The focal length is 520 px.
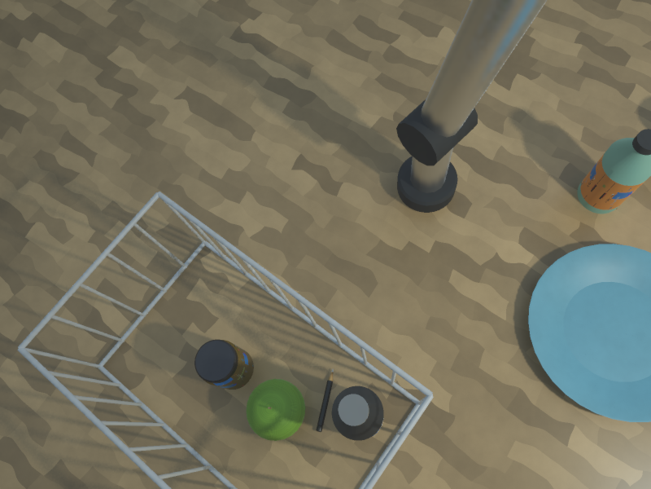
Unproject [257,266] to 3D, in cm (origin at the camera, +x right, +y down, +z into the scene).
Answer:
(-8.0, 2.6, 61.5)

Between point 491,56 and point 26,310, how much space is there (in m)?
0.778

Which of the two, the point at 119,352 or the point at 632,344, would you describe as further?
the point at 119,352

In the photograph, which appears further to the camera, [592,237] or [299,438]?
[592,237]

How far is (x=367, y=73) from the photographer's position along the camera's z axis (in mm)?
920

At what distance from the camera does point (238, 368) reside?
69.0 cm

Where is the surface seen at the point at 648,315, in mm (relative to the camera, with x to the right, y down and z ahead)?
(453, 100, 731)

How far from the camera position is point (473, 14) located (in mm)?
438

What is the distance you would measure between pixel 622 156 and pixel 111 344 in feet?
2.543

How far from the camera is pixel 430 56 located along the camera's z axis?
0.918 metres

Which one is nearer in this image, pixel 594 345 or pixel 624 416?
pixel 624 416

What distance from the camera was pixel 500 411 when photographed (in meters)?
0.713

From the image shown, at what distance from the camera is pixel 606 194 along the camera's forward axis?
29.04 inches

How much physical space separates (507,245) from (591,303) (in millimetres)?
140

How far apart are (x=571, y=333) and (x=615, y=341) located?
5.8cm

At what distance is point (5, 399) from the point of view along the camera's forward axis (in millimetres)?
790

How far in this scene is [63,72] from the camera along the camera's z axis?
991mm
